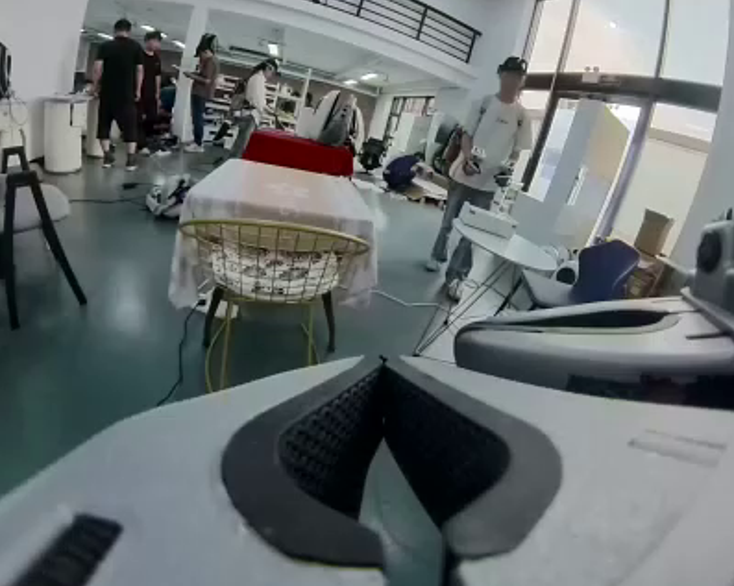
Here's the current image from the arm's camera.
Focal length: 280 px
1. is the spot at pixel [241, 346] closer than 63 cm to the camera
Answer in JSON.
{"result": false}
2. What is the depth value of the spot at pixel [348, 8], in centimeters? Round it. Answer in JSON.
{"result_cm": 317}
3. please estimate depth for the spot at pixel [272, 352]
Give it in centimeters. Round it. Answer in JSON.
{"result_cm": 120}
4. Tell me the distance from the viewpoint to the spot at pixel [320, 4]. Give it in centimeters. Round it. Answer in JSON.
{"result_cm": 299}
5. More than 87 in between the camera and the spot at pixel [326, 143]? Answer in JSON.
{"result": false}
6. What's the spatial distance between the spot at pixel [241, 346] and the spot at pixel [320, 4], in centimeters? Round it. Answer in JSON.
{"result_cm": 518}
